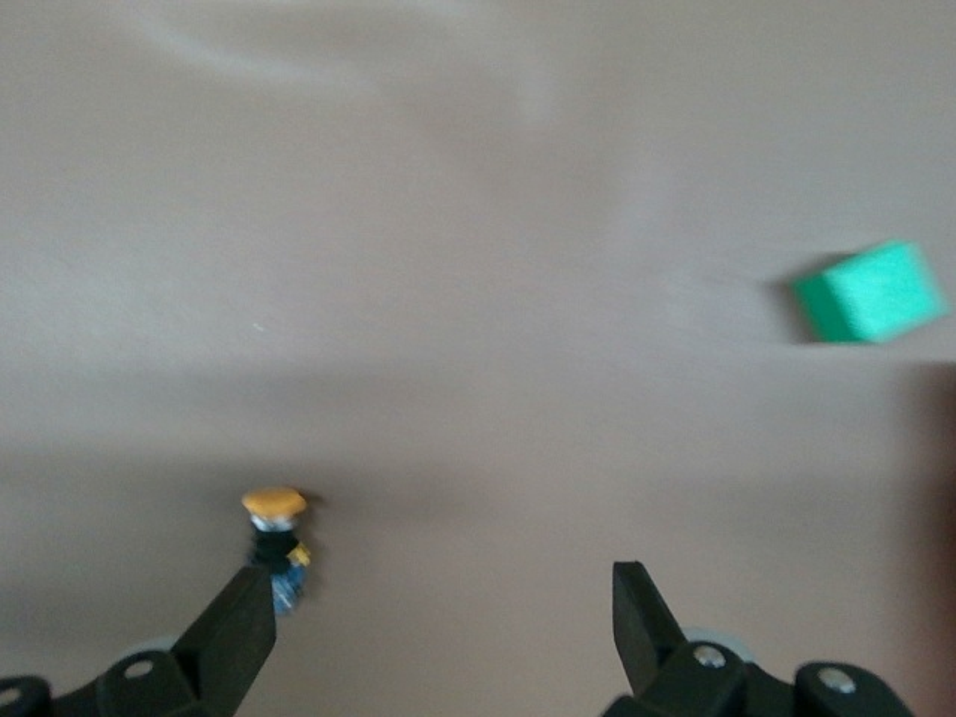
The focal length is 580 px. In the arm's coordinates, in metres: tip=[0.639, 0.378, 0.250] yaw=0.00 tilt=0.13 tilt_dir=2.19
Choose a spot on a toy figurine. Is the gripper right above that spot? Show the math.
Toy figurine: pixel (278, 539)
Spot straight below the gripper: (490, 442)
Offset right in the picture ≈ -0.147 m
Offset up in the picture ≈ -0.066 m
Picture right, in the arm's axes = (cos(yaw), sin(yaw)) = (cos(0.00), sin(0.00)) = (1.000, 0.000)
Picture up, in the arm's axes = (-sin(yaw), cos(yaw)) = (0.000, 1.000)
Move = offset right × picture right + offset up × picture up = -0.147 × (1.000, 0.000) + (-0.066) × (0.000, 1.000) = (-0.147, -0.066) m
Target = tip + move = (0.639, 0.378) + (-0.147, -0.066) = (0.492, 0.312) m
Distance to move = √((-0.147)² + (-0.066)²) = 0.161 m
Lined up (within 0.02 m)? 0.161 ≥ 0.02, so no
